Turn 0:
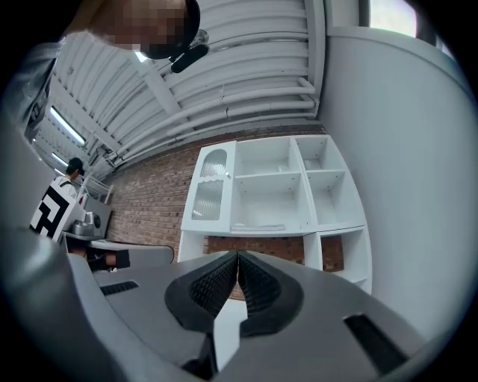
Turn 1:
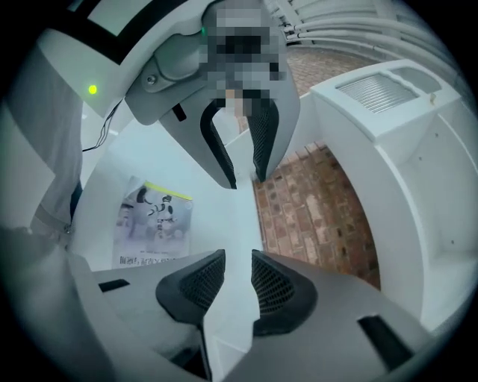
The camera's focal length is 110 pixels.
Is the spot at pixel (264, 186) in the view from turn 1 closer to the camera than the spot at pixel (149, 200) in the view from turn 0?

Yes

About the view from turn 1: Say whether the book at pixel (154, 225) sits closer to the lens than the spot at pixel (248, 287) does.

Yes

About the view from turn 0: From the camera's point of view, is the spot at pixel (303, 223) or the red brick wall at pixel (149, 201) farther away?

The red brick wall at pixel (149, 201)

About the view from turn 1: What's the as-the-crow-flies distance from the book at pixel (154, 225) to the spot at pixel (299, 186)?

60 centimetres

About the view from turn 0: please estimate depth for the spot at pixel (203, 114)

121 centimetres

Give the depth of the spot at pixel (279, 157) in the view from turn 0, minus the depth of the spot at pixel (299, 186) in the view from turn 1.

36 centimetres

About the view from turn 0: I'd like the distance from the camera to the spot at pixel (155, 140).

141 centimetres

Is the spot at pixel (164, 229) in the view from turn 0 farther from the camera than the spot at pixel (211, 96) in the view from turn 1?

Yes

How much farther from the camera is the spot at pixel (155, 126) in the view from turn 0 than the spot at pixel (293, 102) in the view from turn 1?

114 centimetres

